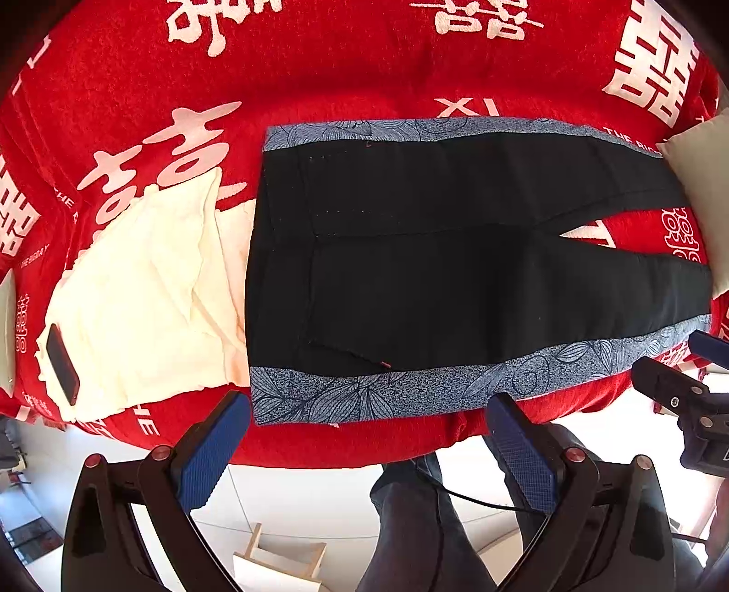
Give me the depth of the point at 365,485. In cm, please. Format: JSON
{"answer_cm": 72.0}
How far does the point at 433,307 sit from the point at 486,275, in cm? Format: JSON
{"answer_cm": 6.4}
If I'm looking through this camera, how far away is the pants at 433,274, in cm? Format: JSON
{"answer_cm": 27.2}
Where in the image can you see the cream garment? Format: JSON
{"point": [144, 292]}
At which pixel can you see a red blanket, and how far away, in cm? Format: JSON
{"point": [364, 68], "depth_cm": 31.1}
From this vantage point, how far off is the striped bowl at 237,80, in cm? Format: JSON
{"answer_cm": null}
